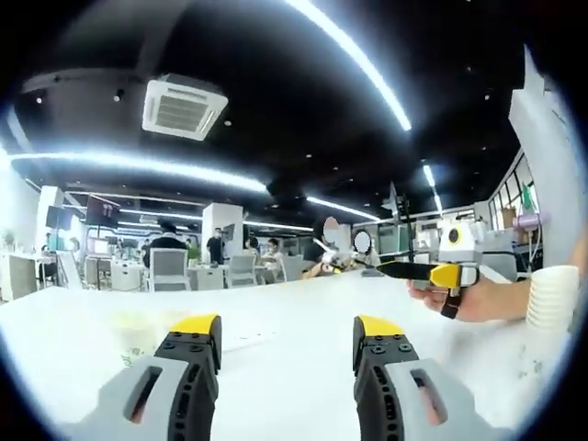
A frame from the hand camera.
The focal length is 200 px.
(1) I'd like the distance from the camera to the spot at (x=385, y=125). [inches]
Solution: 87.2 inches
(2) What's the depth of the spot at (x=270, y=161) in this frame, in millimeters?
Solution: 3278 millimeters
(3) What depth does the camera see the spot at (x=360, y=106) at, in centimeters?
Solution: 197.1 centimeters
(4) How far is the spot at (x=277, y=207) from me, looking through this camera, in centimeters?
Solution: 519.7 centimeters
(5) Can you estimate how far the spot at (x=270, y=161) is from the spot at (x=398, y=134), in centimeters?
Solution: 218.4 centimeters
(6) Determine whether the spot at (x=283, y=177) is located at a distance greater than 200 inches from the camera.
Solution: no
